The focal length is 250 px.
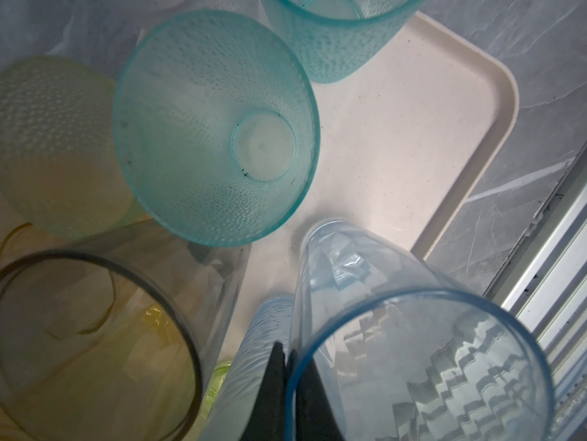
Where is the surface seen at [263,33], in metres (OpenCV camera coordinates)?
(-0.011, -0.060, 0.084)

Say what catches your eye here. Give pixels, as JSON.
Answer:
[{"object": "tall faceted blue glass", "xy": [416, 363]}]

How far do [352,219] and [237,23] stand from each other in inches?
6.22

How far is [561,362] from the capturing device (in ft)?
0.771

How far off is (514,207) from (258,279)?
0.225 m

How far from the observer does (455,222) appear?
211mm

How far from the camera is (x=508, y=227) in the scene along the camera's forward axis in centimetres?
21.0

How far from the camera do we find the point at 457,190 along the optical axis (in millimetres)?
198

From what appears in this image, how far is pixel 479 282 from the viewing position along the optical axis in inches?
8.76

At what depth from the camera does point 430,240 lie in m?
0.204

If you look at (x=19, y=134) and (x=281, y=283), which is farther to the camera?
(x=281, y=283)

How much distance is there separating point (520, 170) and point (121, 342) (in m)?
0.300

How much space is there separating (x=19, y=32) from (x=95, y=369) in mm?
258

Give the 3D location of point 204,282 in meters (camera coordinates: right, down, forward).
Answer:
(-0.038, 0.024, 0.104)

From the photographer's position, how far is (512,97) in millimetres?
175

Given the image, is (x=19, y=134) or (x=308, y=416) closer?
(x=308, y=416)

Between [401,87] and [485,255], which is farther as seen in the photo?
[485,255]

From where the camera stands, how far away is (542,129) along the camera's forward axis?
0.627 feet
